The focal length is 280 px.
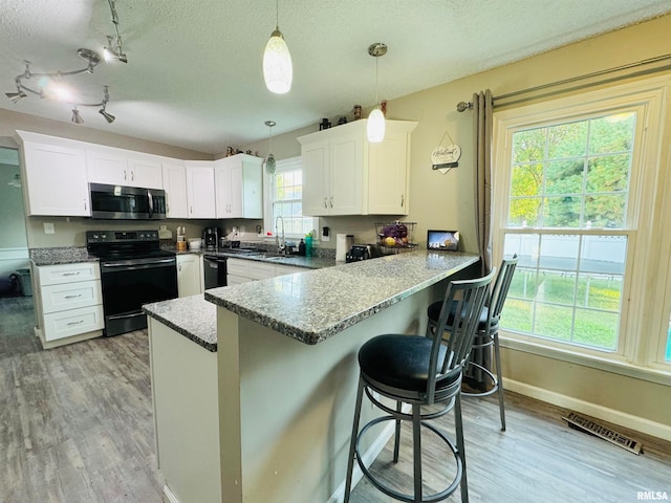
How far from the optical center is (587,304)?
195cm

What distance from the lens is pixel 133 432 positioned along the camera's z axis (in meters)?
1.75

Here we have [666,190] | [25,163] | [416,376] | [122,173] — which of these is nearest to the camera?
[416,376]

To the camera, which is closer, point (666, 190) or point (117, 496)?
point (117, 496)

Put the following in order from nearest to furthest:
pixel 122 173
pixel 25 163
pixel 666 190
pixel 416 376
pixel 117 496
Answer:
pixel 416 376 → pixel 117 496 → pixel 666 190 → pixel 25 163 → pixel 122 173

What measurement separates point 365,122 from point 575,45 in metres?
1.50

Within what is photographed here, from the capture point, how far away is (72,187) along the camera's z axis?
3146mm

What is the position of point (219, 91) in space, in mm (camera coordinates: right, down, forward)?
(-1050, -1448, 2523)

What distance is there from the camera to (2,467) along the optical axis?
1471mm

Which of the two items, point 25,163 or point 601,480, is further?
point 25,163

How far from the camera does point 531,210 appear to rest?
212 centimetres

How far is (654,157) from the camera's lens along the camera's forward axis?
1674 millimetres

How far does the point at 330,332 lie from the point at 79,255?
4.06 metres

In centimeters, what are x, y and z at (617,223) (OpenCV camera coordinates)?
(184, -18, 182)

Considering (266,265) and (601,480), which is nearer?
(601,480)

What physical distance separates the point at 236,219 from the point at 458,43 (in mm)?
3725

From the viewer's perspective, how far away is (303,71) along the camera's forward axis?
220cm

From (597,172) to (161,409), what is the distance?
2.89 m

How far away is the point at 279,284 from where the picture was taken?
1.08 m

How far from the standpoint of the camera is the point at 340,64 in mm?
2096

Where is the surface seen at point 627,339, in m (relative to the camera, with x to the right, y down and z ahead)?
(1.91, 0.57, 1.82)

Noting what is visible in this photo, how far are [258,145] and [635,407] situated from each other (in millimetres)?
4587

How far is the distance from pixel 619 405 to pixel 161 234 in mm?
5220
